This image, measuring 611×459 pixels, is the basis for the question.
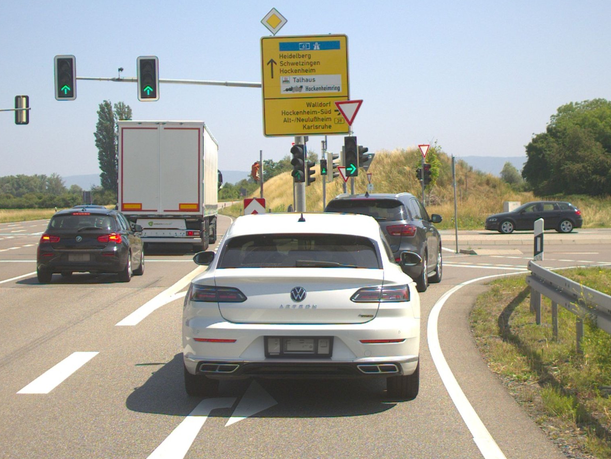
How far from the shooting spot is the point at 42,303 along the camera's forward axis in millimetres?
20553

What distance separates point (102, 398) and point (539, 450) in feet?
12.2

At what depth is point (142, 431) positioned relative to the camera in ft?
30.4

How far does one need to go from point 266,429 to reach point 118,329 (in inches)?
292

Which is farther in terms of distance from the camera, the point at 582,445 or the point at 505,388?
the point at 505,388

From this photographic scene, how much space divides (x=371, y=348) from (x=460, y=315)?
916cm

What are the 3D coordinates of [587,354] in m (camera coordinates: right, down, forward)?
(2.76, 1.21, 13.50)

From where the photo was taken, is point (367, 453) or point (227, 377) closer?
point (367, 453)

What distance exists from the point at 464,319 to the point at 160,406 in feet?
27.3

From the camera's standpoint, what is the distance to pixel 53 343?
15111 mm

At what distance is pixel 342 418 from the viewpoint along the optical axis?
32.0 feet

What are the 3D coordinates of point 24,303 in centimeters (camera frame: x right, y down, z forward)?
(-421, 110, 2051)

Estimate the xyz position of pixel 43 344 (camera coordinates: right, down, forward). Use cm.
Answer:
(-285, 124, 1494)

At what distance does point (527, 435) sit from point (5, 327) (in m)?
9.37

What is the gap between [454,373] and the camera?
1246 cm

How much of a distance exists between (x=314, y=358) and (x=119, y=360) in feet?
13.9

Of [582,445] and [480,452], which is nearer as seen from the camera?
[480,452]

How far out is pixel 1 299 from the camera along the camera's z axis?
21.7 metres

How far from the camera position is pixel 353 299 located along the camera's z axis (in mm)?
9608

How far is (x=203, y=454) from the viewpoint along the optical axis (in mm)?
8364

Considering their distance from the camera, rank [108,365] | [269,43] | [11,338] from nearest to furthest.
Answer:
1. [108,365]
2. [11,338]
3. [269,43]

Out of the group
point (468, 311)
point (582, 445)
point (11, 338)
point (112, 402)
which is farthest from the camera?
point (468, 311)

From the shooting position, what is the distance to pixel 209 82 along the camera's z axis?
41.7 m
